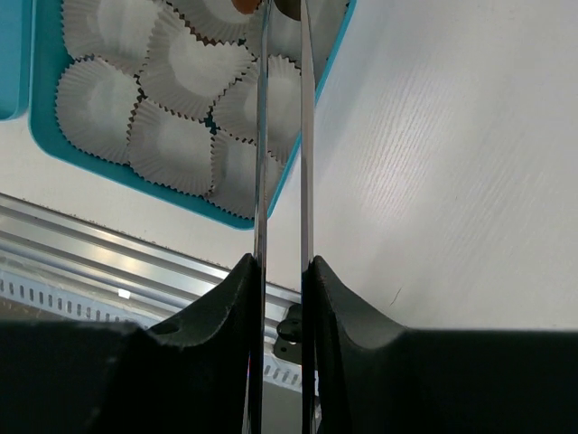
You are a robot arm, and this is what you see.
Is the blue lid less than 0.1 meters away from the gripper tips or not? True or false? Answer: false
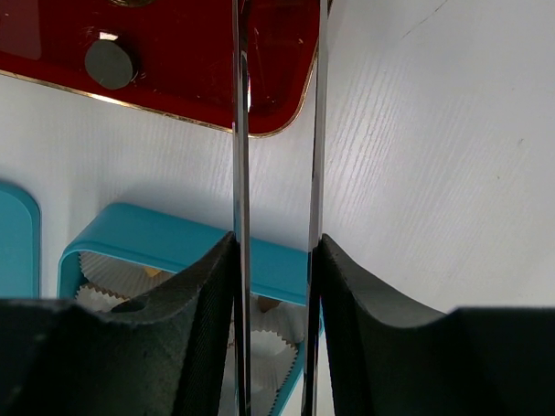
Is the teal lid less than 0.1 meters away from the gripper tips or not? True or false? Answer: false
